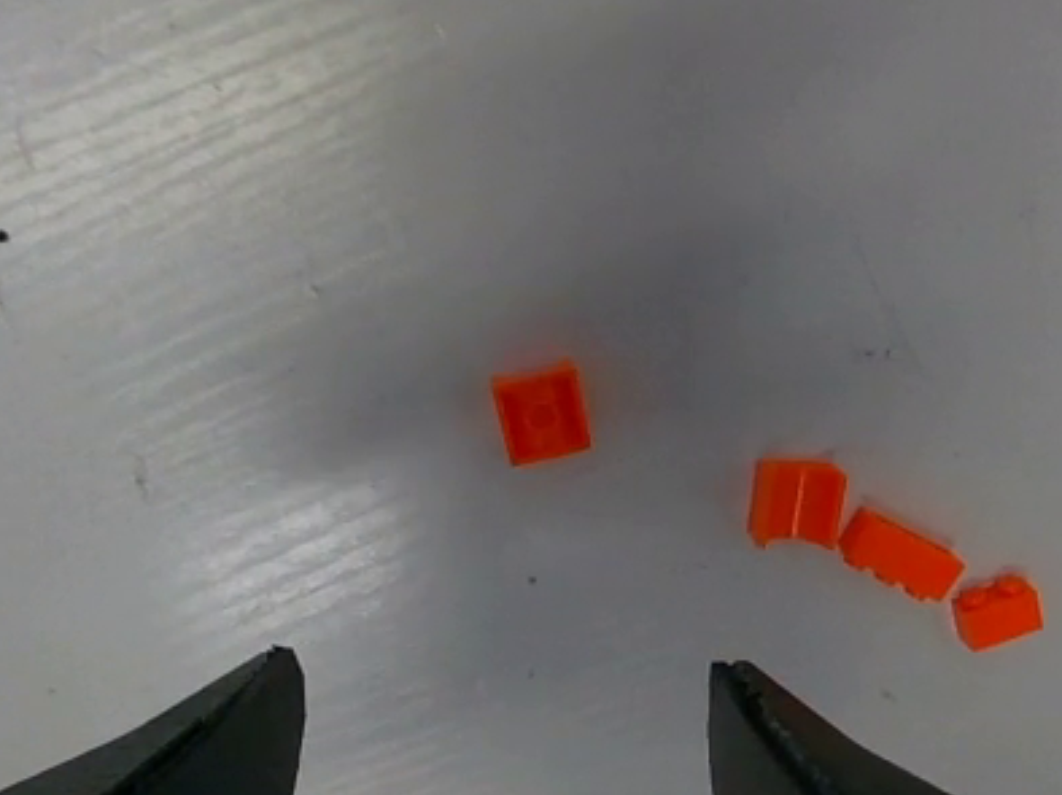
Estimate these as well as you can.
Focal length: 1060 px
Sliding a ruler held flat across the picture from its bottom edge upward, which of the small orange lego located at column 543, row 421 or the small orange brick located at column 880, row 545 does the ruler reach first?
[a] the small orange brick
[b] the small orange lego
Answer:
a
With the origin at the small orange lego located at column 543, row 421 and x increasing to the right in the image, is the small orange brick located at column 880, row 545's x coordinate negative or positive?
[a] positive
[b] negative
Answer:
a
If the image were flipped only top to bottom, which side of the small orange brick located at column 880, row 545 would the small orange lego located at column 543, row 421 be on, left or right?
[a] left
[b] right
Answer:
a
